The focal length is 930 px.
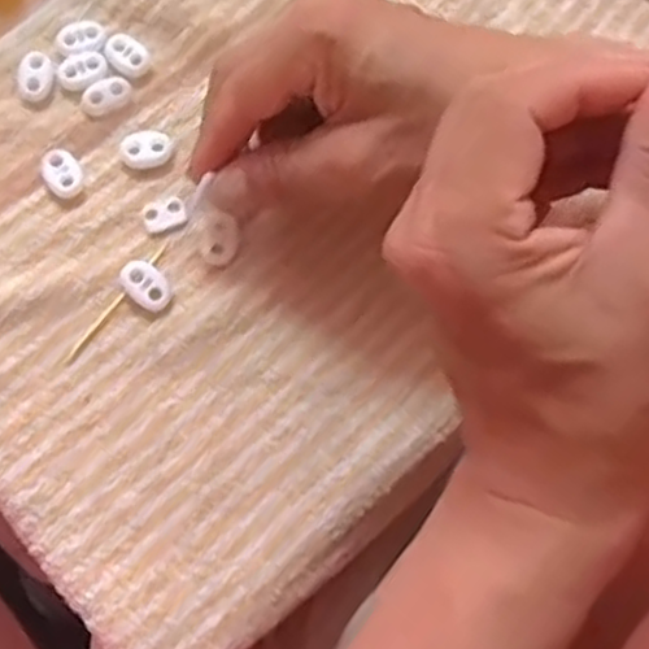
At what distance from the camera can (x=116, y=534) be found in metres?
0.35

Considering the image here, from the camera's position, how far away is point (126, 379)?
36.4 centimetres

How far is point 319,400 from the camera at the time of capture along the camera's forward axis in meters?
0.37

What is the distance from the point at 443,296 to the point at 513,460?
53mm

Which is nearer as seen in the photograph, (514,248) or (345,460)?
(514,248)

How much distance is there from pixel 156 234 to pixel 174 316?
0.115ft

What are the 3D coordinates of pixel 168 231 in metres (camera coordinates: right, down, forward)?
(-0.065, -0.038, 0.376)

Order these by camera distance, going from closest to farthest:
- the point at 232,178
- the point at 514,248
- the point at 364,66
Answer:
the point at 514,248
the point at 364,66
the point at 232,178

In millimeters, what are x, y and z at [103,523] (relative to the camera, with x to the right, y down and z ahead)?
(-84, 75, 353)

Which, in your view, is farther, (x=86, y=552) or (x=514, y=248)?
(x=86, y=552)

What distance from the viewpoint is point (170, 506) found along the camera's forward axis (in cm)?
35.8

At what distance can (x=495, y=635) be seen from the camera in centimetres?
27.3

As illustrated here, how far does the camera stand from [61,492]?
1.153 feet

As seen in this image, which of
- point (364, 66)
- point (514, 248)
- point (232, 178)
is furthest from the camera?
point (232, 178)

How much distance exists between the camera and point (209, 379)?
1.209 ft

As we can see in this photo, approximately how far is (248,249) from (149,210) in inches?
1.75

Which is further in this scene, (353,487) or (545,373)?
(353,487)

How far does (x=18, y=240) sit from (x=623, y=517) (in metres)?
0.24

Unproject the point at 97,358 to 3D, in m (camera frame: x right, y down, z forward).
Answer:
(-0.091, 0.014, 0.367)

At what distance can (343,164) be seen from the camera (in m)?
0.32

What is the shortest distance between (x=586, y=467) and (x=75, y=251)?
21.1cm

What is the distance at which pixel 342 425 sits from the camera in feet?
1.23

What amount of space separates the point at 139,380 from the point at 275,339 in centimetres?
5.6
